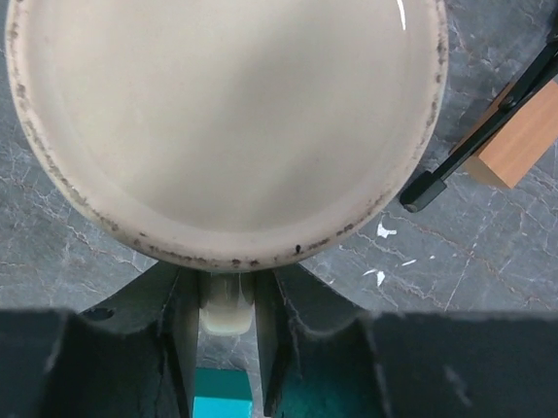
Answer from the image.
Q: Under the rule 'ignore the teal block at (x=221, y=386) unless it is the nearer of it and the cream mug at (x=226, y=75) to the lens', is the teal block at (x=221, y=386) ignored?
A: yes
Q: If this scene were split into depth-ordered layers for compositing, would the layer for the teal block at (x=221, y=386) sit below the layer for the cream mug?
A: yes
